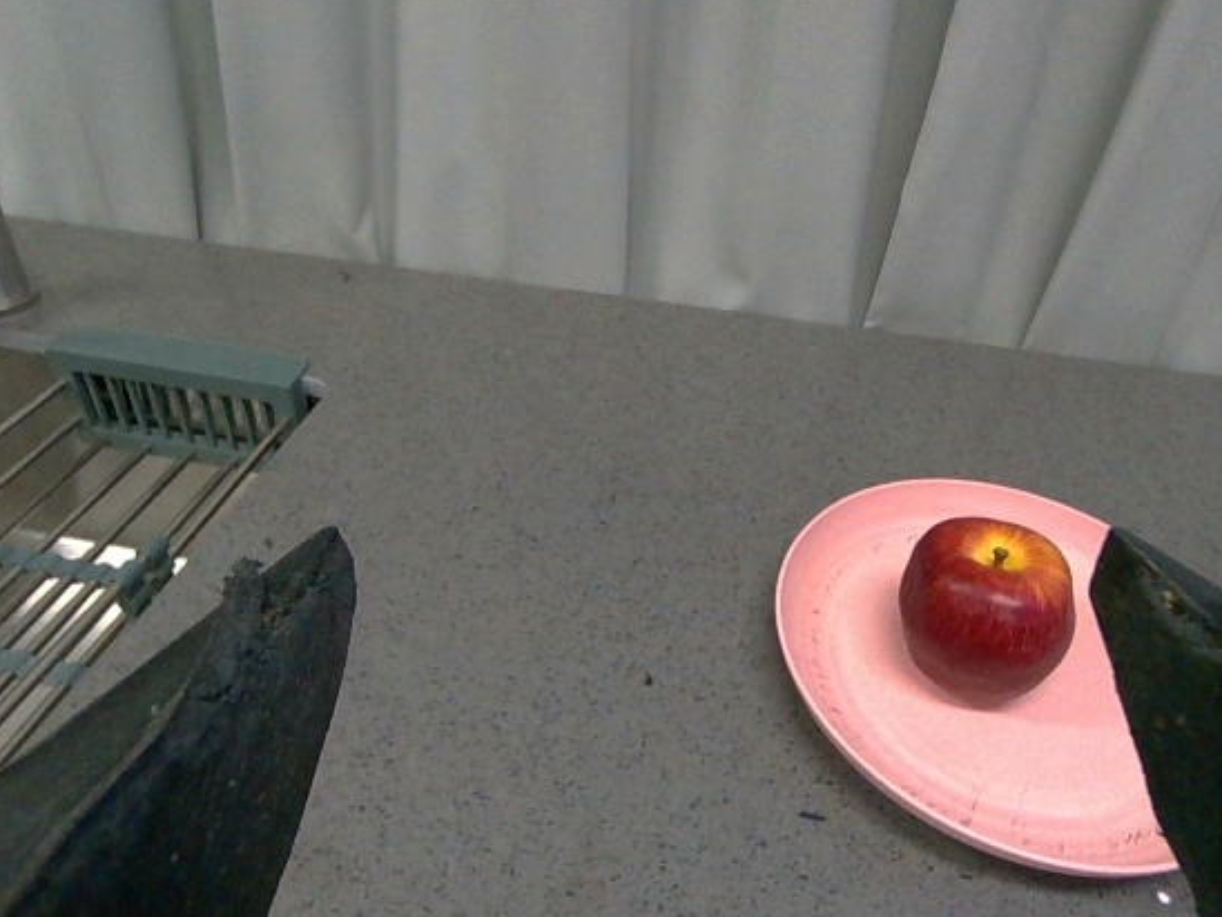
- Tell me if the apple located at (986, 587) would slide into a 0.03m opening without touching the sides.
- Nope
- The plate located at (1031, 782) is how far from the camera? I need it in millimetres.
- Approx. 390mm
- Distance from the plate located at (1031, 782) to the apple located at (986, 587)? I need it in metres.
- Approx. 0.089m
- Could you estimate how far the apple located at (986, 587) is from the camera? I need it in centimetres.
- Approx. 38.8cm
